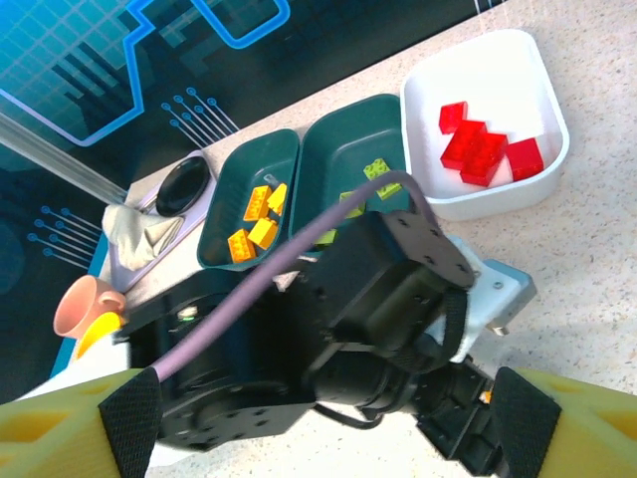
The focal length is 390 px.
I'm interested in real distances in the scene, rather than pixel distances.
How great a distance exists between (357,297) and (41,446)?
0.133 m

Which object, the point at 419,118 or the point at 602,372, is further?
the point at 419,118

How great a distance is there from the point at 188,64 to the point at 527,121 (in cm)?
57.5

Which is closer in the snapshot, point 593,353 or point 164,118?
point 593,353

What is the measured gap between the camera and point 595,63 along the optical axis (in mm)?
466

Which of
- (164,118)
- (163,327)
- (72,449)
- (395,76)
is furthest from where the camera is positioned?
(164,118)

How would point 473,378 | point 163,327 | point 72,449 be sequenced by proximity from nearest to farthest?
point 72,449
point 163,327
point 473,378

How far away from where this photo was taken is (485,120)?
20.02 inches

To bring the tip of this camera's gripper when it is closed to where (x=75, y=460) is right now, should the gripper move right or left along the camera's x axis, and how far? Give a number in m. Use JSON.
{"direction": "left", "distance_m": 0.042}

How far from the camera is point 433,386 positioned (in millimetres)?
250

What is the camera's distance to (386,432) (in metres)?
0.398

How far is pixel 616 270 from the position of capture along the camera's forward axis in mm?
359

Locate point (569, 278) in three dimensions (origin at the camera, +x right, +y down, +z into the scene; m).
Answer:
(0.243, 0.034, 0.376)

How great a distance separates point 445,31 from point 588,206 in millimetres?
401

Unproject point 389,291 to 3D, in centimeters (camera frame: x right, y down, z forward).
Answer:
(3.2, 2.2, 18.0)

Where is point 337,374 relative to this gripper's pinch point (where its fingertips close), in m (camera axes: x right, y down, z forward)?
(0.008, 0.037, 0.117)

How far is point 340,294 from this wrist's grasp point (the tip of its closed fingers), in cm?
9.3

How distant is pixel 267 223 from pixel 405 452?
358 millimetres

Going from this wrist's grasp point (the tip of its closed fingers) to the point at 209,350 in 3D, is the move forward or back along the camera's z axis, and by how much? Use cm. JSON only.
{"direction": "forward", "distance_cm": 7.9}

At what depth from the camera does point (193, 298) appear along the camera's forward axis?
194 mm

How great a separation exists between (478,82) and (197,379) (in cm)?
54.0

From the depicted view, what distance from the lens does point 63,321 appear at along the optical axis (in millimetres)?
724

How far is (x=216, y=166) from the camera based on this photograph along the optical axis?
820mm

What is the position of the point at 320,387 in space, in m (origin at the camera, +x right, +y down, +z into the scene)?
(0.001, 0.076, 0.204)

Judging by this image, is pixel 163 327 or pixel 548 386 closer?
pixel 548 386

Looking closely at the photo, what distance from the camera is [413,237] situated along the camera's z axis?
0.192 meters

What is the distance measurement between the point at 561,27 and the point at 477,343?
442 millimetres
